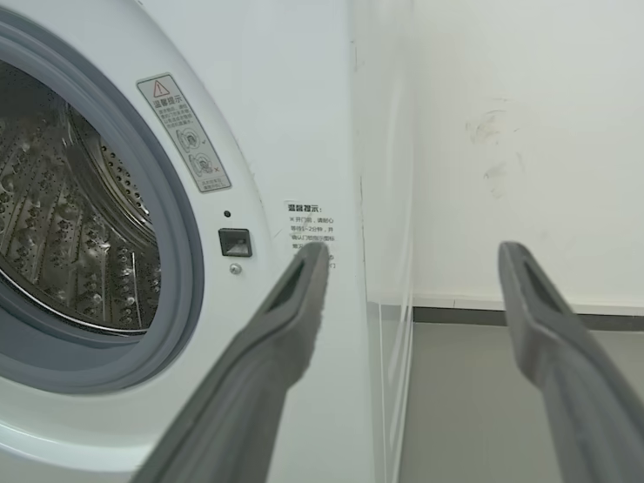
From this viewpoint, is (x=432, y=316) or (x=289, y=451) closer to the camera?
(x=289, y=451)

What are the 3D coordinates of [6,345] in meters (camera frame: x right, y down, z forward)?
(-0.312, 0.104, 0.491)

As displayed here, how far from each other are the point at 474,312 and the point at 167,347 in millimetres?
759

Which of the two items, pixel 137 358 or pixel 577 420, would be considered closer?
pixel 577 420

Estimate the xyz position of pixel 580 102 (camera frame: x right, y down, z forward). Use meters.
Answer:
(0.488, -0.267, 0.736)

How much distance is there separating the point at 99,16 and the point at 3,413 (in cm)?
43.7

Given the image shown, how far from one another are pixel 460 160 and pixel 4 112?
0.731m

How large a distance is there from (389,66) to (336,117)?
157 mm

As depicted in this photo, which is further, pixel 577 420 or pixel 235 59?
pixel 235 59

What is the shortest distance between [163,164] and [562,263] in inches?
32.86

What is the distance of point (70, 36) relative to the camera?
0.311 metres

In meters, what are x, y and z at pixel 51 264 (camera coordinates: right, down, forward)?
(-0.398, 0.034, 0.725)

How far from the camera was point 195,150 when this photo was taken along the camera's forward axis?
32.3 cm

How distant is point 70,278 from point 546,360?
2.558 ft

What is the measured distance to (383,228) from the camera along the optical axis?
1.253 feet

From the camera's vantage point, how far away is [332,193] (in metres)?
0.286

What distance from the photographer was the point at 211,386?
0.078 m

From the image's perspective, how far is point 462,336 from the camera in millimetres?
968

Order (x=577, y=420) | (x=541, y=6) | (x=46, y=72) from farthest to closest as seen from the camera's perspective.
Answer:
(x=541, y=6), (x=46, y=72), (x=577, y=420)

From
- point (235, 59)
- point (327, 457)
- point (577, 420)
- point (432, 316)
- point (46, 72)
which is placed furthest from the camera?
point (432, 316)

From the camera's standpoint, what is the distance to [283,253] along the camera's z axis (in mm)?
316

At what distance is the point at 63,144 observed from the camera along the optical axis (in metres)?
0.769

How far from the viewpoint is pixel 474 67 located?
774 mm
